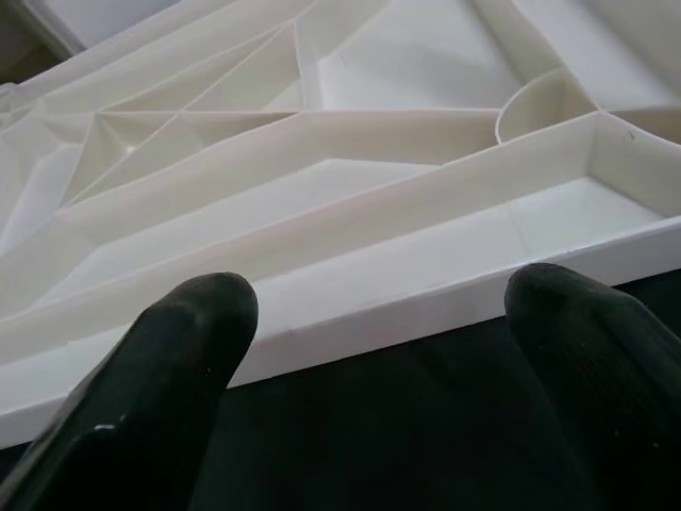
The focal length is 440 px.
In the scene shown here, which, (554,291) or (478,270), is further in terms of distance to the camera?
(478,270)

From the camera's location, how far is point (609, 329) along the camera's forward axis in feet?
0.220

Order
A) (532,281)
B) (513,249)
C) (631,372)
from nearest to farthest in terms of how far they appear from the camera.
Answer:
(631,372) < (532,281) < (513,249)

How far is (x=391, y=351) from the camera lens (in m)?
0.150

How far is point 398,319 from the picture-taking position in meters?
0.134

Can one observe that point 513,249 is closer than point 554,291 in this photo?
No

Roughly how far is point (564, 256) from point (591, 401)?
0.187ft

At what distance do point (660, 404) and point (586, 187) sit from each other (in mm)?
101

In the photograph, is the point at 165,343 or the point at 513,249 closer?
the point at 165,343

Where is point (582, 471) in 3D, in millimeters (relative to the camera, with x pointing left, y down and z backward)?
(-38, 35, -70)

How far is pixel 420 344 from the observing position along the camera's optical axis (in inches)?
5.78

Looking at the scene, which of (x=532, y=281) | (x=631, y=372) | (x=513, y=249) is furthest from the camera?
(x=513, y=249)

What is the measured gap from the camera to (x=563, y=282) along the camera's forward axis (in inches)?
3.23

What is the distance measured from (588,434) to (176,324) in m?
0.069

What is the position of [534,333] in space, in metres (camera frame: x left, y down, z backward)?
(-0.037, 0.016, -0.086)

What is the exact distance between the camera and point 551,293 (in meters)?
0.082

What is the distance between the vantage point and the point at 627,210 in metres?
0.131

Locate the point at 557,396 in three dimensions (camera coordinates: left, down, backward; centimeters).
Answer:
(-3.8, 2.6, -7.7)

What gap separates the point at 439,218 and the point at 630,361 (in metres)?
0.094

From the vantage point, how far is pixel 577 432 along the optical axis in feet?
0.235

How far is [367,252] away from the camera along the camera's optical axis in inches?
6.23
